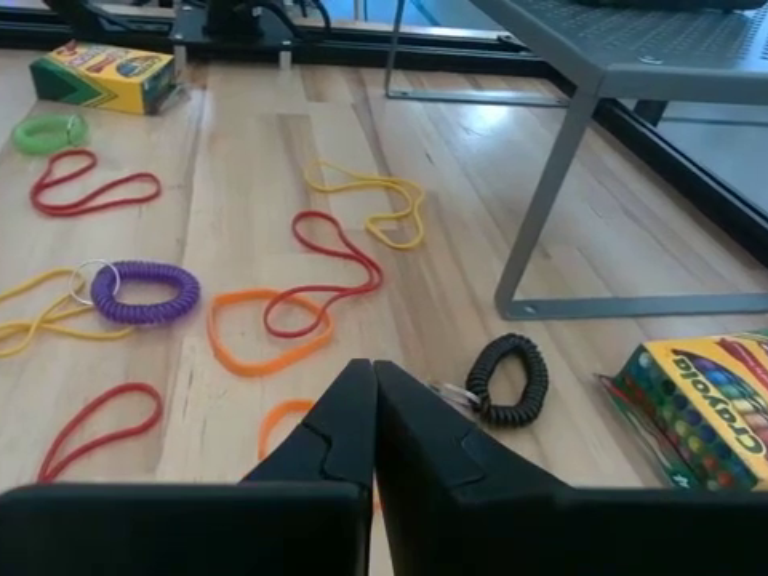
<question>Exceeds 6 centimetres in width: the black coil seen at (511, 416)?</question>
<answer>no</answer>
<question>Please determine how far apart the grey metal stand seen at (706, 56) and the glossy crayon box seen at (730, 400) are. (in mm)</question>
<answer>It comes to 148 millimetres.</answer>
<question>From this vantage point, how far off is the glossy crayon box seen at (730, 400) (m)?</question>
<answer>0.220 metres.</answer>
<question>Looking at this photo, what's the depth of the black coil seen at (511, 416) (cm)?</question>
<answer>It's 22.8 centimetres away.</answer>
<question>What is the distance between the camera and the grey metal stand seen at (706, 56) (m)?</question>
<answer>That's 0.220 metres.</answer>
